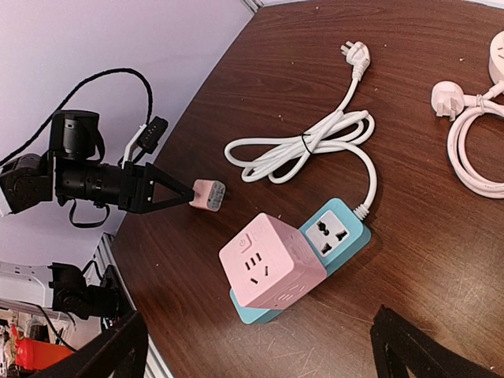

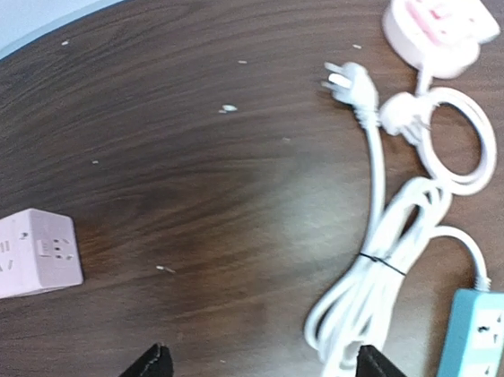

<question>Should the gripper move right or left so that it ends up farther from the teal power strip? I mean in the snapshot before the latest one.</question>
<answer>left</answer>
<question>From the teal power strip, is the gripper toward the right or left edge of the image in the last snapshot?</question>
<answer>left</answer>
